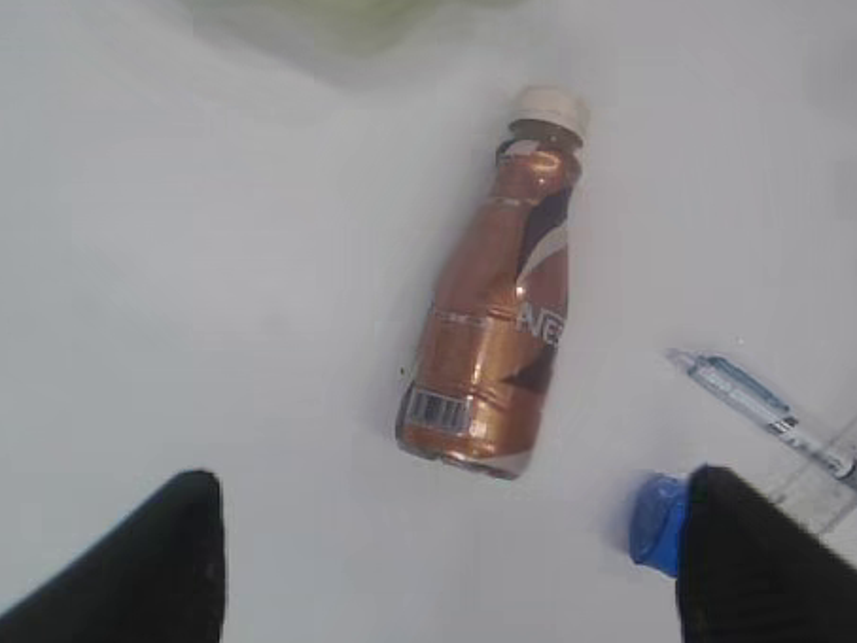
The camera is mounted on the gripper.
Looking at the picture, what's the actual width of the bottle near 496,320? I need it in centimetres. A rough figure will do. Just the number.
5
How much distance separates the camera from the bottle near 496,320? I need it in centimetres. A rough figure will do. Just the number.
36
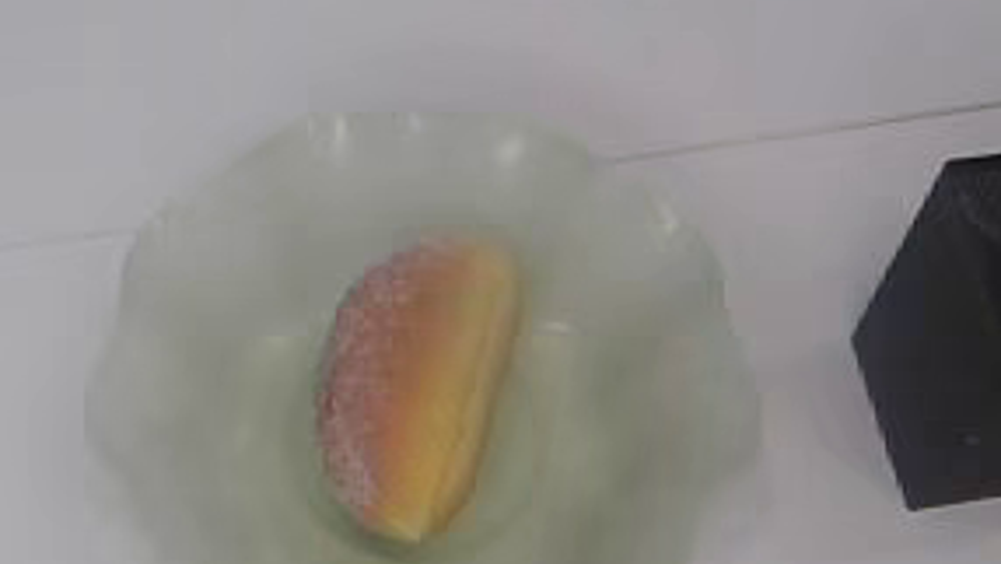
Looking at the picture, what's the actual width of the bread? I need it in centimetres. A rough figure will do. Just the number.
6
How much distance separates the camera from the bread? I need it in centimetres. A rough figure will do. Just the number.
57
